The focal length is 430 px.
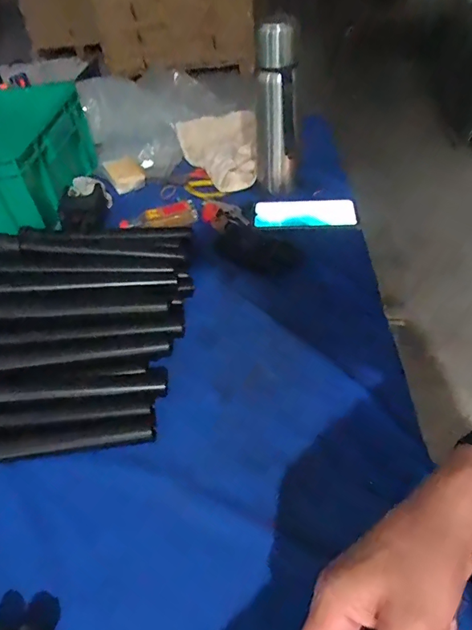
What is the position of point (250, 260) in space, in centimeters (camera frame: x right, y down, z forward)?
(2.0, -7.6, 59.9)

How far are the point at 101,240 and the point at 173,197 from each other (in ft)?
0.691

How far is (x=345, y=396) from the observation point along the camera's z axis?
1.431 feet

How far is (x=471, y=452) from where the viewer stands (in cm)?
28.1

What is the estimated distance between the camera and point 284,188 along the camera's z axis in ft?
2.449

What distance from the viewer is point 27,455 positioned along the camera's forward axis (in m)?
0.422

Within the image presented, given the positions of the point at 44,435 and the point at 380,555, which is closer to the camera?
the point at 380,555

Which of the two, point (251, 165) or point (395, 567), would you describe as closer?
point (395, 567)

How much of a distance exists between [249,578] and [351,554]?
0.370ft

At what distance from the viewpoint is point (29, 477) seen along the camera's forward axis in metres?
0.408

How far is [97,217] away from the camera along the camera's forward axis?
0.698 metres

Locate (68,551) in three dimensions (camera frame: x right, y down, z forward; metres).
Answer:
(-0.142, 0.201, 0.365)

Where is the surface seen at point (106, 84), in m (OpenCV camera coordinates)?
(-0.260, -0.463, 0.865)

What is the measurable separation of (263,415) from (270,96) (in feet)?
1.585

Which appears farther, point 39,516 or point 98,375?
point 98,375

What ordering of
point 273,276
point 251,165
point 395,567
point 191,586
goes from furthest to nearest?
1. point 251,165
2. point 273,276
3. point 191,586
4. point 395,567

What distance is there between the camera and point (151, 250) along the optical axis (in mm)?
582

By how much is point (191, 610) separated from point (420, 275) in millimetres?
1589

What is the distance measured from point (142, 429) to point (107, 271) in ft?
0.745

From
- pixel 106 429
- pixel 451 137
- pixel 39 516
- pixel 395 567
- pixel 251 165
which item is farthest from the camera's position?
pixel 451 137

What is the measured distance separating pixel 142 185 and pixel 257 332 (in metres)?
0.426

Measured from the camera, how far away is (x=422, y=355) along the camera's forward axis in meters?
1.355

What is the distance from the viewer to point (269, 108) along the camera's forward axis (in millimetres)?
663
